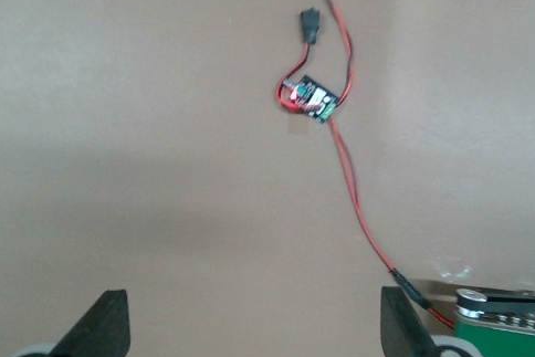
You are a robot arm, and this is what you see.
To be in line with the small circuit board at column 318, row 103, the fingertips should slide 4.8 cm to the right.
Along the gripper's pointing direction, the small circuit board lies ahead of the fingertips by 32.3 cm.
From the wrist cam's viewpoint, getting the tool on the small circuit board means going up.
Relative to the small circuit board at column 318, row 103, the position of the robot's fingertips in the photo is lower.
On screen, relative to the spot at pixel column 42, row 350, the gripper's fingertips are higher.
